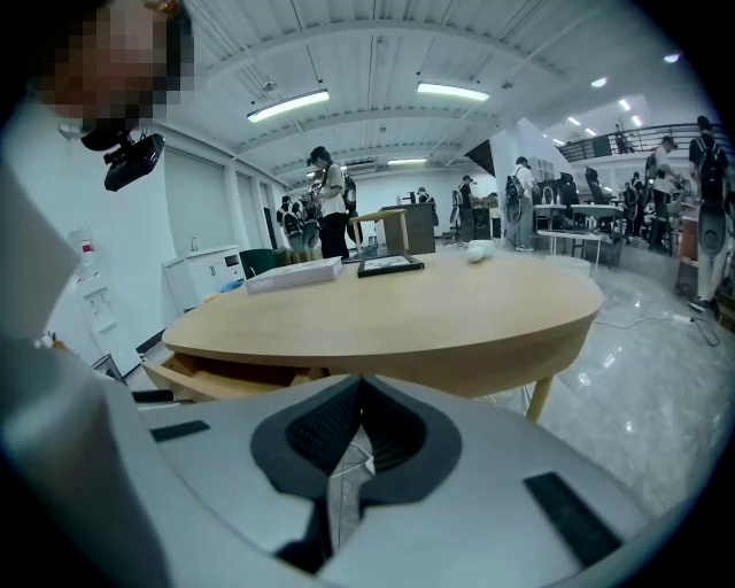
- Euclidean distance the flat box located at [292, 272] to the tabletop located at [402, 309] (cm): 32
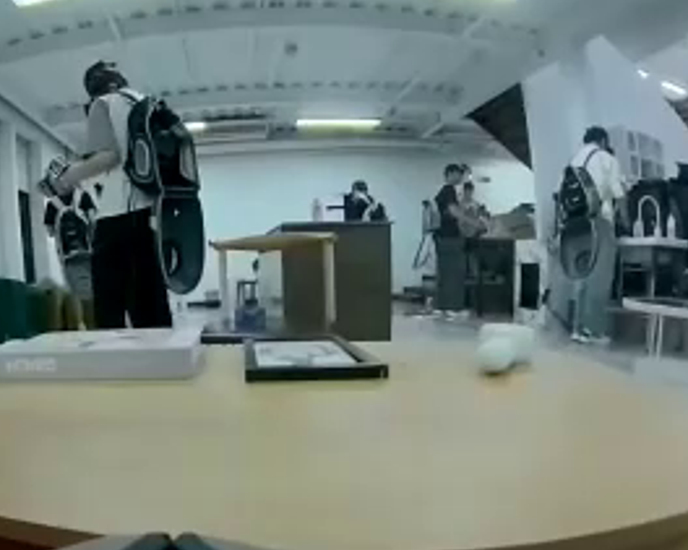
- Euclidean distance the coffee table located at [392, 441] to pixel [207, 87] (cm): 525
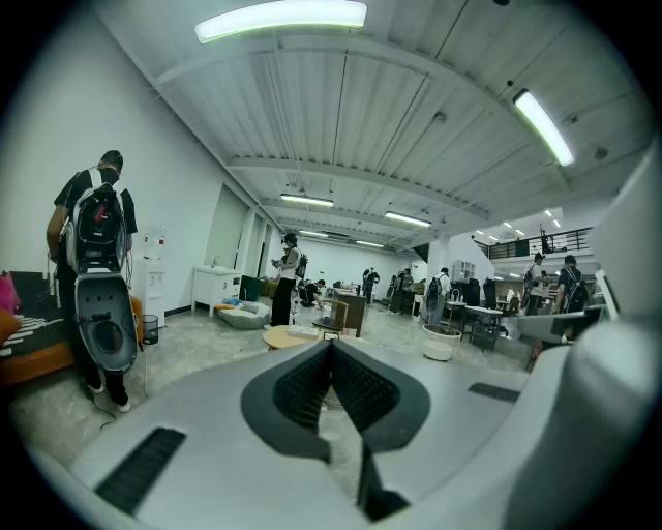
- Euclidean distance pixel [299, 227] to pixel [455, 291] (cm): 504
